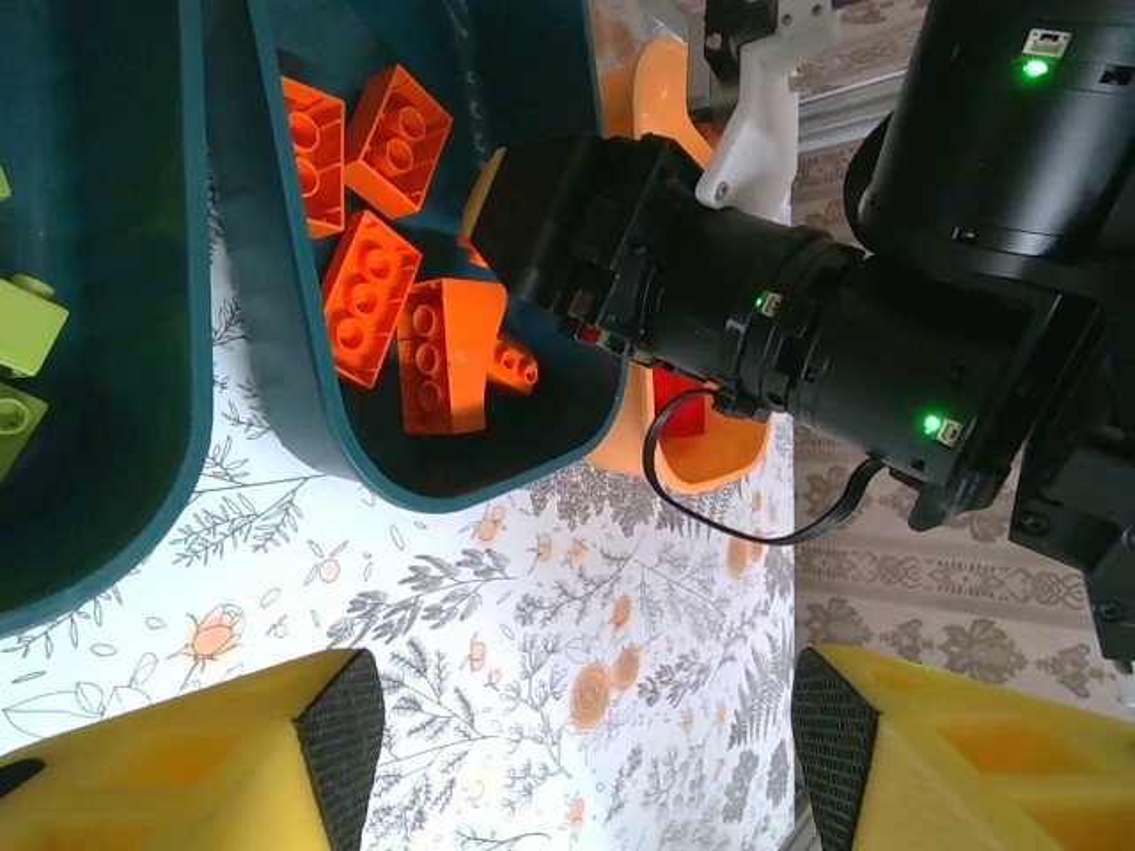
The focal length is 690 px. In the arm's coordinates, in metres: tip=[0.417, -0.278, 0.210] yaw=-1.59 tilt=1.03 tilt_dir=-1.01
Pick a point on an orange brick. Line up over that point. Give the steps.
Orange brick: pixel (316, 116)
Spot straight below the gripper: (76, 563)
Offset right in the image ≈ 0.063 m
Offset up in the image ≈ 0.153 m
Image right, in the arm's axes = (cos(yaw), sin(yaw)) = (cos(-1.59), sin(-1.59)) = (-0.019, -1.000)
Image up, in the arm's axes = (-sin(yaw), cos(yaw)) = (1.000, -0.019)
Move = offset right × image right + offset up × image up = 0.063 × (-0.019, -1.000) + 0.153 × (1.000, -0.019) = (0.152, -0.066) m
Goal = tip + move = (0.417, -0.278) + (0.152, -0.066) = (0.569, -0.344) m
Length of the move = √(0.152² + (-0.066)²) = 0.166 m
Lined up before the move (within 0.02 m)? 0.166 ≥ 0.02, so no
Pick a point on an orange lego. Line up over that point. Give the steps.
Orange lego: pixel (399, 128)
Spot straight below the gripper: (76, 563)
Offset right in the image ≈ 0.099 m
Offset up in the image ≈ 0.161 m
Image right, in the arm's axes = (cos(yaw), sin(yaw)) = (cos(-1.59), sin(-1.59)) = (-0.019, -1.000)
Image up, in the arm's axes = (-sin(yaw), cos(yaw)) = (1.000, -0.019)
Move = offset right × image right + offset up × image up = 0.099 × (-0.019, -1.000) + 0.161 × (1.000, -0.019) = (0.159, -0.102) m
Goal = tip + move = (0.417, -0.278) + (0.159, -0.102) = (0.576, -0.380) m
Length of the move = √(0.159² + (-0.102)²) = 0.189 m
Lined up before the move (within 0.02 m)? 0.189 ≥ 0.02, so no
